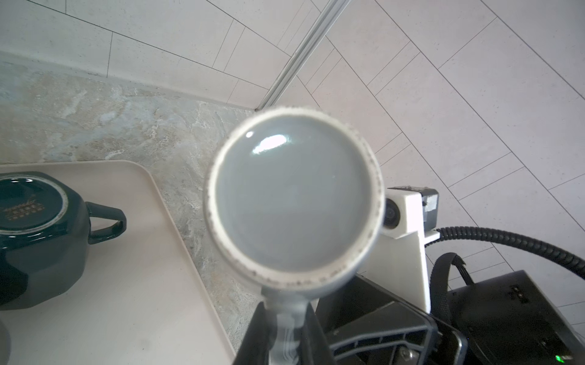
the surface at 111,36-the surface at 436,140 closer to camera ... The surface at 111,36
the surface at 63,256-the surface at 287,327 closer to camera ... The surface at 287,327
the surface at 192,87-the surface at 42,22 closer to camera ... The surface at 42,22
sensor-to-surface at 381,131 distance ... 57.4 cm
